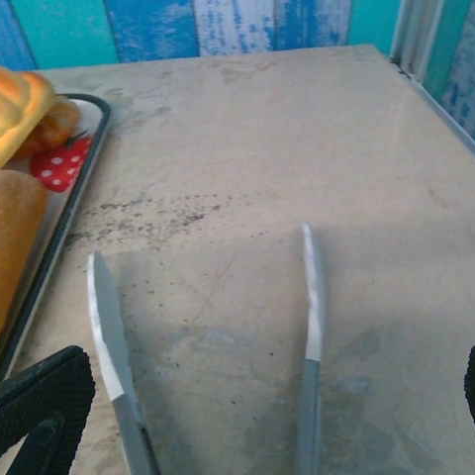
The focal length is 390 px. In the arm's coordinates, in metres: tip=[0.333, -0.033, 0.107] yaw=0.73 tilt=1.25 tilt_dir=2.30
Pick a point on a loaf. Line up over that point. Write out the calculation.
Loaf: at (1, 103)
Where the gripper would land: (277, 471)
Offset right in the picture ≈ -0.177 m
Offset up in the picture ≈ 0.186 m
Picture right, in the arm's axes = (cos(yaw), sin(yaw)) = (cos(0.73), sin(0.73)) = (0.745, 0.667)
Picture up, in the arm's axes = (-sin(yaw), cos(yaw)) = (-0.667, 0.745)
Move = offset right · picture right + offset up · picture up = -0.177 · (0.745, 0.667) + 0.186 · (-0.667, 0.745) = (-0.256, 0.021) m
Target = tip + move = (0.333, -0.033) + (-0.256, 0.021) = (0.077, -0.012) m
Length of the move = √((-0.256)² + 0.021²) = 0.257 m
Lined up before moving (within 0.02 m)? 0.257 ≥ 0.02, so no
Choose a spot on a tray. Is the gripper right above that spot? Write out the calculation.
Tray: at (65, 180)
Where the gripper would land: (277, 471)
Offset right in the picture ≈ -0.163 m
Offset up in the picture ≈ 0.191 m
Picture right, in the arm's axes = (cos(yaw), sin(yaw)) = (cos(0.73), sin(0.73)) = (0.745, 0.667)
Picture up, in the arm's axes = (-sin(yaw), cos(yaw)) = (-0.667, 0.745)
Move = offset right · picture right + offset up · picture up = -0.163 · (0.745, 0.667) + 0.191 · (-0.667, 0.745) = (-0.249, 0.034) m
Target = tip + move = (0.333, -0.033) + (-0.249, 0.034) = (0.084, 0.001) m
Length of the move = √((-0.249)² + 0.034²) = 0.251 m
Lined up (within 0.02 m)? 0.251 ≥ 0.02, so no
